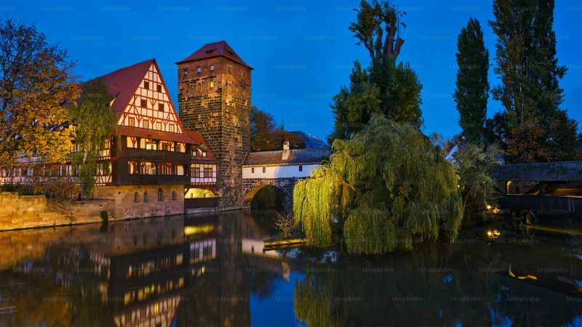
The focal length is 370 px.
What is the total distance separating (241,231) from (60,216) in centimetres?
1096

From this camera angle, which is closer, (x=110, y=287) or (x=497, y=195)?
(x=110, y=287)

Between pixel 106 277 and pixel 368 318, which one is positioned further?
pixel 106 277

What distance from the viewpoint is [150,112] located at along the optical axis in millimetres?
27641

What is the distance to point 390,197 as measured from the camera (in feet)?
47.8

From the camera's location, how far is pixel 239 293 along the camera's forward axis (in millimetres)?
10141

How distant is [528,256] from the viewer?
14609mm

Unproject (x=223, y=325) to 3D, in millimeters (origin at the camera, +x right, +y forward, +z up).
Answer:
(-1449, 7984, -3485)

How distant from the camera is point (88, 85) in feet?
85.3

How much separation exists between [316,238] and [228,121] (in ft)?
73.3

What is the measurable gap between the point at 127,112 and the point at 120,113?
0.65 metres

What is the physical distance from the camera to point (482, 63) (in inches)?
1188

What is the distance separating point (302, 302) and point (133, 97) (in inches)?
865

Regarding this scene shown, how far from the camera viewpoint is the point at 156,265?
43.8ft

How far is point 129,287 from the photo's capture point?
1067 cm

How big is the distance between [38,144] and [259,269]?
51.9 feet

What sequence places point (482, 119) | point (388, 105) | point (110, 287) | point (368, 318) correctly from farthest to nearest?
point (482, 119) > point (388, 105) > point (110, 287) > point (368, 318)

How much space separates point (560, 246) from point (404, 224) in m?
8.39

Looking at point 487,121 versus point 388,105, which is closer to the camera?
point 388,105

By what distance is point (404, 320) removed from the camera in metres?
8.18

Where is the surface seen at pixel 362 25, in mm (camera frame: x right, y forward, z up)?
(4717, 24406, 9122)

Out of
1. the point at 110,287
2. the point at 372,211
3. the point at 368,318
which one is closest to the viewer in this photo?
the point at 368,318

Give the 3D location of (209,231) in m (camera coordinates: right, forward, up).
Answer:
(-4.83, 21.88, -4.01)
